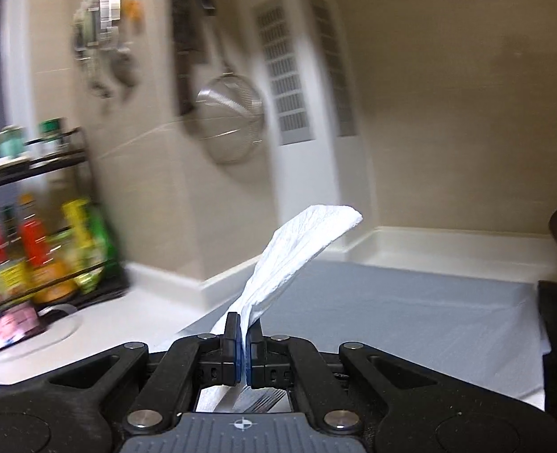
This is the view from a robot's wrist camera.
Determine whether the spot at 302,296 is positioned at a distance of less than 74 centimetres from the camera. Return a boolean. true
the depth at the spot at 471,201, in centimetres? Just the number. 58.6
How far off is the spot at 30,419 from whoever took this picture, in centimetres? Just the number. 4.2
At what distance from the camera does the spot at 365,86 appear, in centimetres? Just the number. 66.3
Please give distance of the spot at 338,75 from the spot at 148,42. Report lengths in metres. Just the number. 0.368
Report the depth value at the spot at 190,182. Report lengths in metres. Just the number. 0.550
